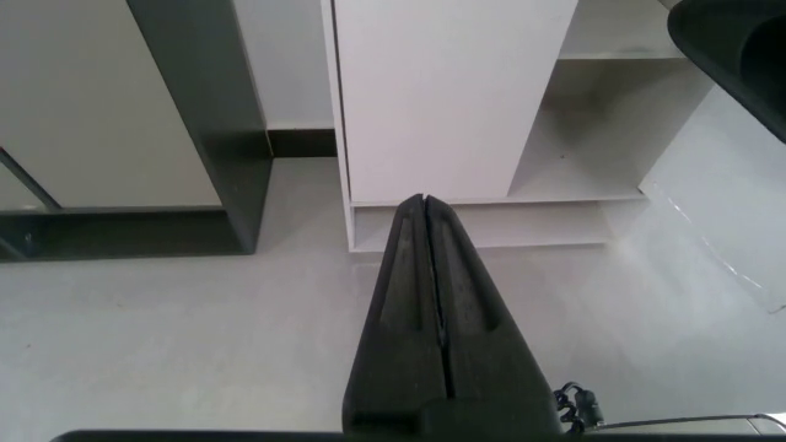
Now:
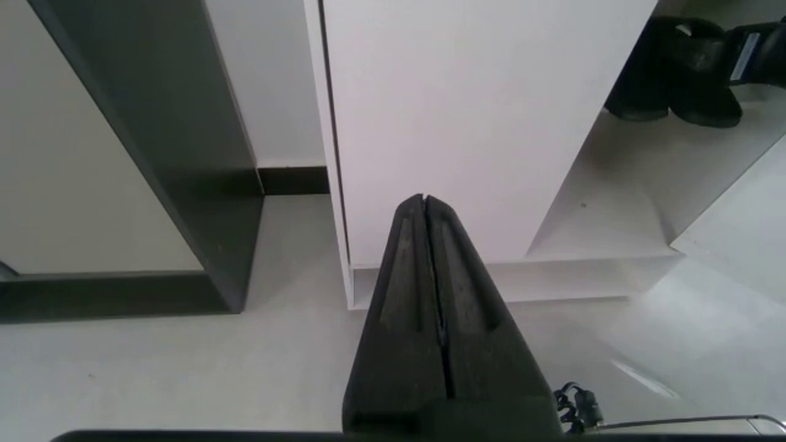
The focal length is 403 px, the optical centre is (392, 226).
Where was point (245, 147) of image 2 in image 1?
[257, 111]
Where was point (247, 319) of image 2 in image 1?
[259, 262]
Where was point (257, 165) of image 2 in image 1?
[267, 127]
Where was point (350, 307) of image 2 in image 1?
[351, 249]
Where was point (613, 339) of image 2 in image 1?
[589, 279]
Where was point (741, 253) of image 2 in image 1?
[695, 189]
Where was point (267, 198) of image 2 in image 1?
[275, 160]
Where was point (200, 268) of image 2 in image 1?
[220, 206]
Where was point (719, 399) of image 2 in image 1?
[681, 328]
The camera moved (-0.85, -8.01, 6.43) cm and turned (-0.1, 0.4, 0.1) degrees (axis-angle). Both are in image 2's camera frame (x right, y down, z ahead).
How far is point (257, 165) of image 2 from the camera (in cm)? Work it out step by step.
Match in image 1: (267, 127)
Lens distortion: small
Corrected for the turn = (267, 127) rotated by (0.1, -0.4, -0.1) degrees = (264, 126)
Shift in y = 126 − 165 = -39 px
Pixels from centre = 126 − 226 = -100 px
Depth = (focal length × move down − pixels from centre × move ahead) ÷ shift = (403 × (-8.01) − (-100) × 6.43) ÷ (-39) = (-3228.03 − (-643)) ÷ (-39) = -2585.03 ÷ (-39) = 66.3 cm
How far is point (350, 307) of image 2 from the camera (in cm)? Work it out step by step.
Match in image 1: (351, 249)
Lens distortion: small
Corrected for the turn = (351, 249) rotated by (0.1, -0.4, -0.1) degrees = (348, 248)
Shift in y = 248 − 307 = -59 px
Pixels from centre = 248 − 226 = 22 px
Depth = (focal length × move down − pixels from centre × move ahead) ÷ shift = (403 × (-8.01) − 22 × 6.43) ÷ (-59) = (-3228.03 − 141.46) ÷ (-59) = -3369.49 ÷ (-59) = 57.1 cm
